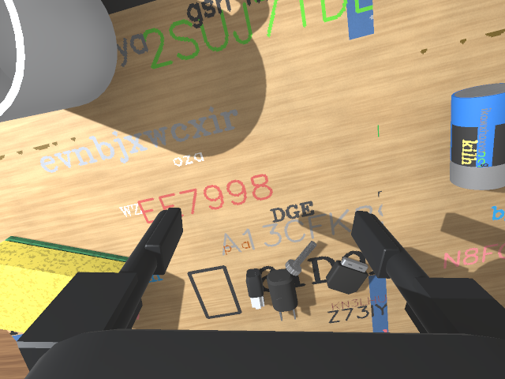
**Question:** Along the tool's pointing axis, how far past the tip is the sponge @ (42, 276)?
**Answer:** Approx. 3.5 cm

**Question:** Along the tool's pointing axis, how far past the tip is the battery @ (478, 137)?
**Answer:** Approx. 3.5 cm

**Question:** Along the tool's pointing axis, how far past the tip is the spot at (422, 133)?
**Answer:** Approx. 6.4 cm

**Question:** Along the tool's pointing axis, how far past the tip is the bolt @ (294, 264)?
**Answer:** Approx. 5.9 cm

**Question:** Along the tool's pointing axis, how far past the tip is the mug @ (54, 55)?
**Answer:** Approx. 0.7 cm

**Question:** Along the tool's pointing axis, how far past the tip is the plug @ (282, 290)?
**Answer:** Approx. 4.9 cm

